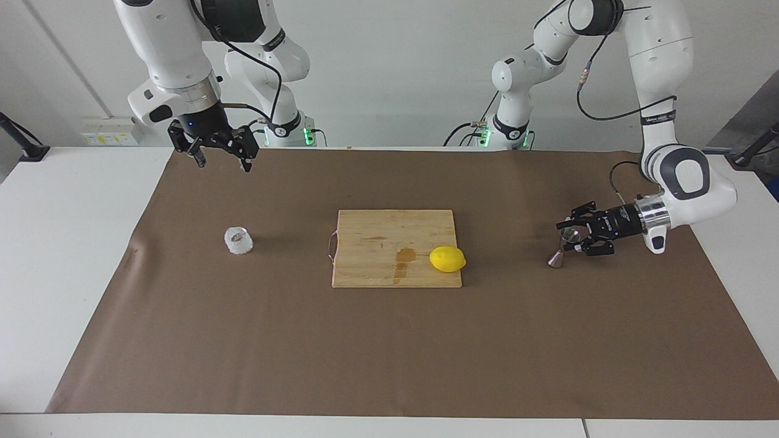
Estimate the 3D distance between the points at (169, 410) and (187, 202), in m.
0.575
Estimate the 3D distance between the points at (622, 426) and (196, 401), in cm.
89.7
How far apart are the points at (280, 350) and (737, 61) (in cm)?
224.2
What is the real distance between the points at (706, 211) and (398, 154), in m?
0.811
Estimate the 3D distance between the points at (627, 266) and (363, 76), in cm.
131.8
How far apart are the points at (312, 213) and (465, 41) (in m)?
1.054
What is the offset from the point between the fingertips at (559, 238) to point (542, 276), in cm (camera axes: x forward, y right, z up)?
3.9, -2.7, -10.2
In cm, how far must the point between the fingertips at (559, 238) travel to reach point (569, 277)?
12.0
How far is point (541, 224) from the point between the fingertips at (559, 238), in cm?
14.1
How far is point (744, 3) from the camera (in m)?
1.480
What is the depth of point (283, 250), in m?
1.019
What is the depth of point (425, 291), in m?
0.948
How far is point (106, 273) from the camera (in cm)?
97.0
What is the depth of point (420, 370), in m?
0.839
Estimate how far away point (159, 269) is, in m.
0.978
